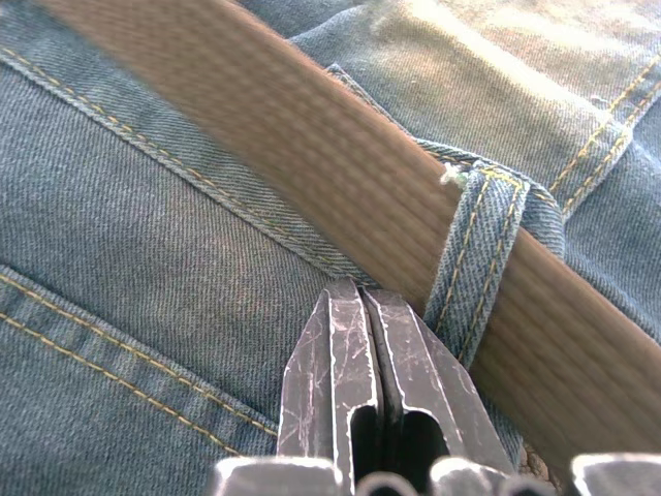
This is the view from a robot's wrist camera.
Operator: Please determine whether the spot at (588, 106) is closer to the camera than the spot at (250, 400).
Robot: no
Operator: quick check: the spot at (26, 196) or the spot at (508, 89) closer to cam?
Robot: the spot at (26, 196)
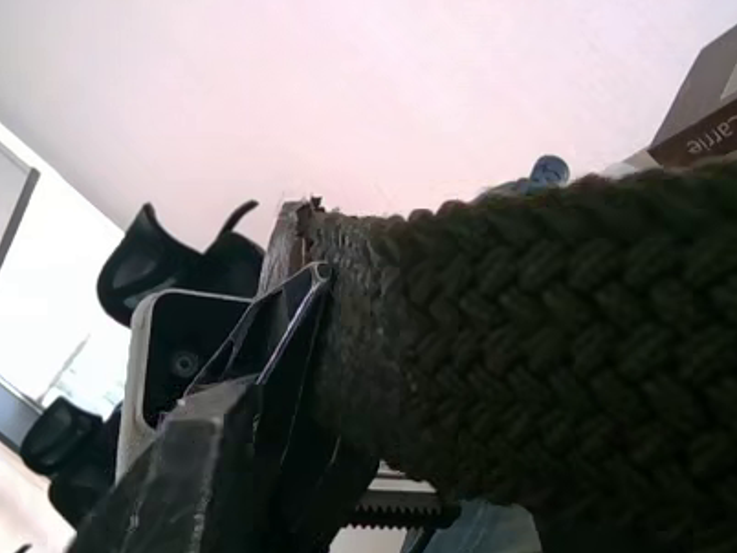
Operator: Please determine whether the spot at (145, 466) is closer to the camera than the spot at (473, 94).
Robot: yes
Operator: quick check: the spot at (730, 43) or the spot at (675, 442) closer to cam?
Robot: the spot at (675, 442)
